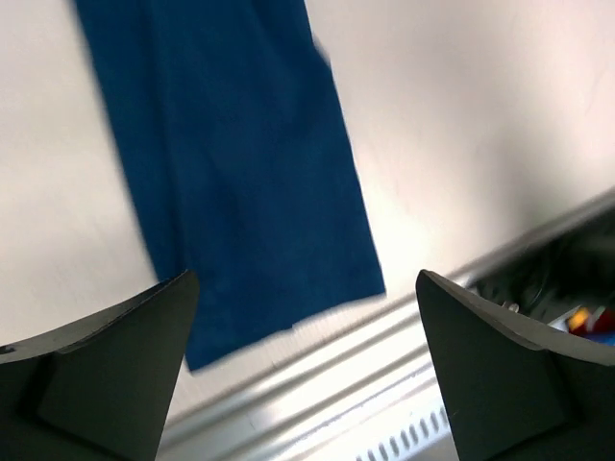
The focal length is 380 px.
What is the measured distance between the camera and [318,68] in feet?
0.90

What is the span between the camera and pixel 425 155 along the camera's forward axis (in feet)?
0.99

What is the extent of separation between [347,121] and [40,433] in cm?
26.6

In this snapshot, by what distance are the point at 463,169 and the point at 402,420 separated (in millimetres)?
219

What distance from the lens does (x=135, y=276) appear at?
267 mm

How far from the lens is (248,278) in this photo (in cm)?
27.0

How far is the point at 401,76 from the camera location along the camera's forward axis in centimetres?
29.2

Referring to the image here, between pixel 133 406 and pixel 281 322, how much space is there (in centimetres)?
18.8

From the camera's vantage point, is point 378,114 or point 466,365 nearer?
point 466,365

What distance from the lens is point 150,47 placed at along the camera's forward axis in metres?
0.25

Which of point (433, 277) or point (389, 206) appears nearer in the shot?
point (433, 277)

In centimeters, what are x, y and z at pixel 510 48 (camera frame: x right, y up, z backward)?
(18.3, 15.9, -30.9)

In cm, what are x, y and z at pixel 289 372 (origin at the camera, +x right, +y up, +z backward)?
(-0.6, -10.8, -29.6)

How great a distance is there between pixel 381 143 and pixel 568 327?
9.69 inches

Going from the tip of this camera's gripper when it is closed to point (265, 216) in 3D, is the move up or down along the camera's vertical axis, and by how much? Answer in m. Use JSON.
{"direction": "up", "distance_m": 0.031}

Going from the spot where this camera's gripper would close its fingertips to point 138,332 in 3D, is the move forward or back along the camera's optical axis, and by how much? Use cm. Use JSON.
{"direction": "back", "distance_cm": 4.9}

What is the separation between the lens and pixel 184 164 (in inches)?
10.00

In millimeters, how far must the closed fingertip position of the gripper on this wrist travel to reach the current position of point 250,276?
126

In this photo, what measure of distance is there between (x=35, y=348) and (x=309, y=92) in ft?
0.80

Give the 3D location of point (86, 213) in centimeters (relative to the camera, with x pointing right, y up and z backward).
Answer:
(-14.4, 1.5, -25.7)

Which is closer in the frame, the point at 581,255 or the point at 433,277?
the point at 433,277

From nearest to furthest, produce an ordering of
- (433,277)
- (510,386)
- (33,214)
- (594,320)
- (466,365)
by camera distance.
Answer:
(510,386)
(466,365)
(433,277)
(33,214)
(594,320)

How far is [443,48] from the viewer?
29.8cm

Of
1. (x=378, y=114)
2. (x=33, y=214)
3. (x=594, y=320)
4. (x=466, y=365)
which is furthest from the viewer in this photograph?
(x=594, y=320)

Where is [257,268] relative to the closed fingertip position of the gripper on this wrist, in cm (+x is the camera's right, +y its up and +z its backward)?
(-2.7, -0.6, -12.1)

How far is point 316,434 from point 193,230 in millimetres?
192

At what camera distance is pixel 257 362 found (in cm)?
29.1
